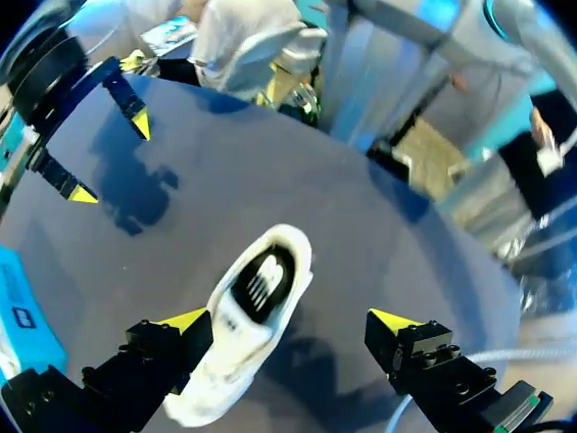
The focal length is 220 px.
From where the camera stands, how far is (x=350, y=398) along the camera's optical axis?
9.05 inches

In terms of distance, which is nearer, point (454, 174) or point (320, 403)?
point (320, 403)

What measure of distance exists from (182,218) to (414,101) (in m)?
0.726

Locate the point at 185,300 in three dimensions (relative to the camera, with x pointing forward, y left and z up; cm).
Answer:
(26.2, 14.6, -11.6)

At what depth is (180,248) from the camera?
0.950 feet

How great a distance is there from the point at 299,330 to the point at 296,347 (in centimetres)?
2.6

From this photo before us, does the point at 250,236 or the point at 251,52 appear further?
the point at 251,52

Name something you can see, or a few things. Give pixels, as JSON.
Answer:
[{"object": "shoe", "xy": [247, 318]}]

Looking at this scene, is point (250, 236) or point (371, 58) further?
point (371, 58)

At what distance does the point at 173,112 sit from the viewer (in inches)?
15.37

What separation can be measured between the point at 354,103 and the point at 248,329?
2.149 ft

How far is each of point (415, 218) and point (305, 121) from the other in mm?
829

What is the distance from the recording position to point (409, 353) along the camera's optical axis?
5.9 cm

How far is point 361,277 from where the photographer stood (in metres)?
0.308

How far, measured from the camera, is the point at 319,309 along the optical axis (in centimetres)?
28.2

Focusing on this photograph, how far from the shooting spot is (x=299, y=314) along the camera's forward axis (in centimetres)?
27.7

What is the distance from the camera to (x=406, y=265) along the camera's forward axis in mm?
325

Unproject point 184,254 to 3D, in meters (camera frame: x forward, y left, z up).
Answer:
(0.287, 0.153, -0.054)
